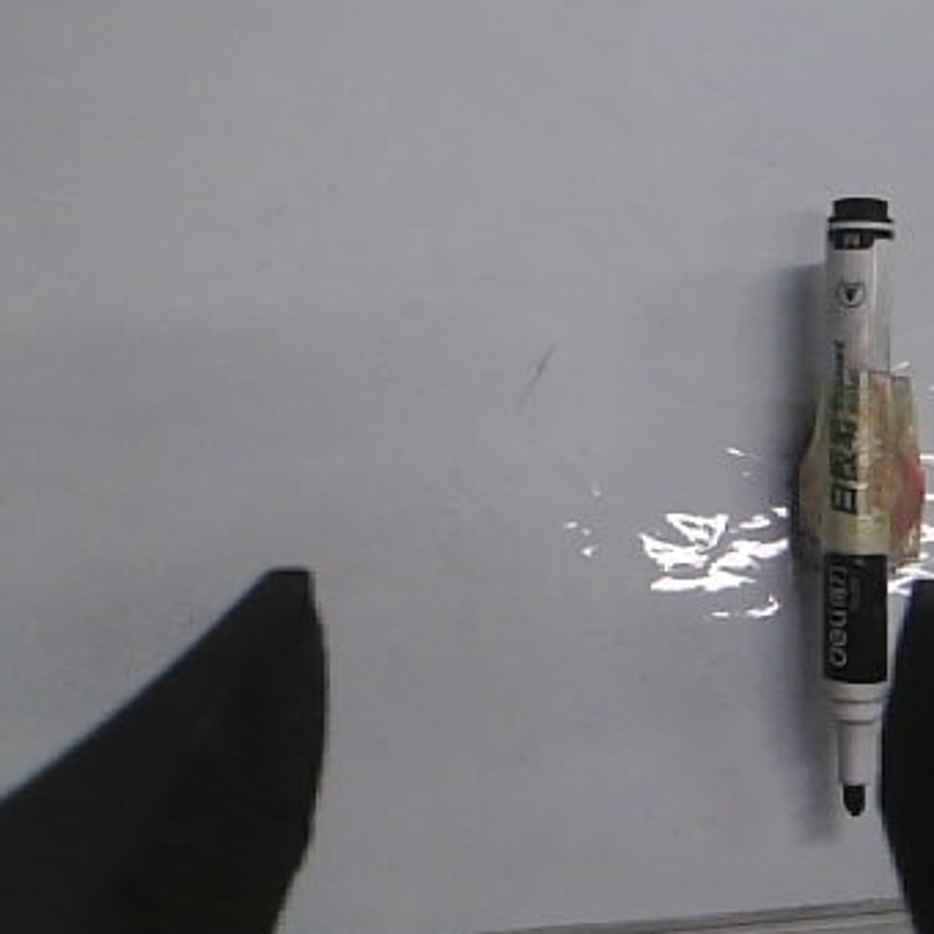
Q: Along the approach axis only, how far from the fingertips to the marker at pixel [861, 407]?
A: 17.9 cm
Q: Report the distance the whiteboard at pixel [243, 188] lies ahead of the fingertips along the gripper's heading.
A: 22.3 cm
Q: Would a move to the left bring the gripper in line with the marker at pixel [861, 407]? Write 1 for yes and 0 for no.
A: 0
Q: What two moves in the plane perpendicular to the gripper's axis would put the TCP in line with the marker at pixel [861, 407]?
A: right: 6.0 cm; down: 6.2 cm
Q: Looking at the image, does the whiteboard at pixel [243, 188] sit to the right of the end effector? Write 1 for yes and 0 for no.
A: 0
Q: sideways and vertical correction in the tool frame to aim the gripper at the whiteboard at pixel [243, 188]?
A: left: 8.6 cm; down: 2.3 cm
